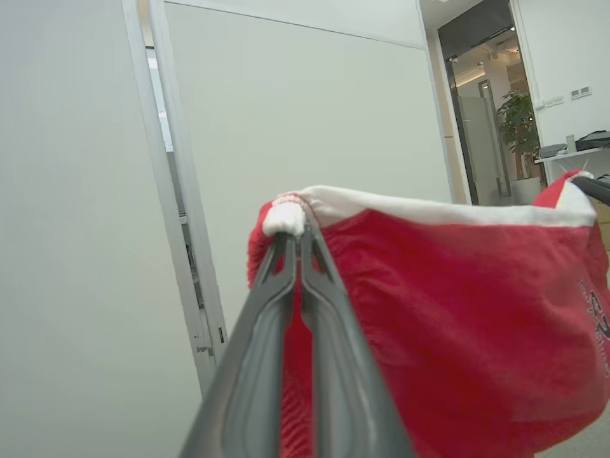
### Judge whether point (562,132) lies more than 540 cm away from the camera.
No.

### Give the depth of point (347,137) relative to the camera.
91.3 cm.

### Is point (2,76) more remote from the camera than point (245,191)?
No.

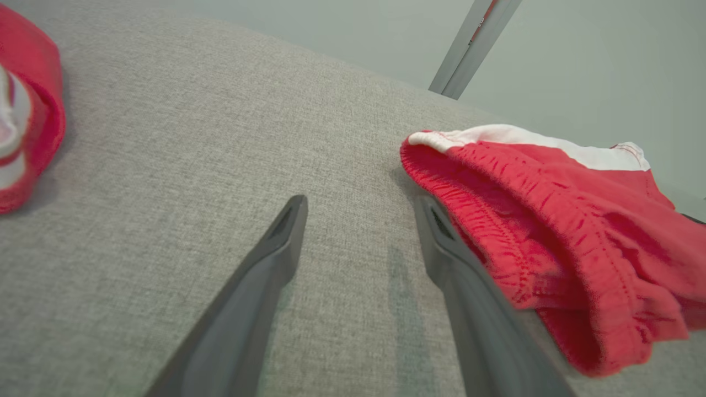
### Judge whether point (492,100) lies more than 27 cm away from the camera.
Yes.

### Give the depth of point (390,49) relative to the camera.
52.6 cm.

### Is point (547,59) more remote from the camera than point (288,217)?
Yes.

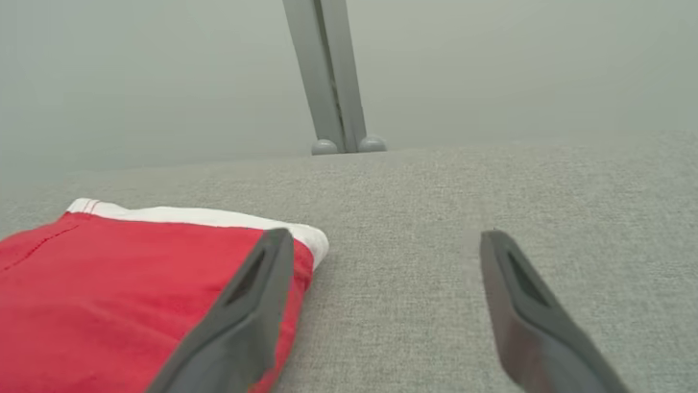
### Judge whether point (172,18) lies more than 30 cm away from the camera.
Yes.

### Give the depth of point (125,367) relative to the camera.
17.3 cm.

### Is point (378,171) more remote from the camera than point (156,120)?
No.

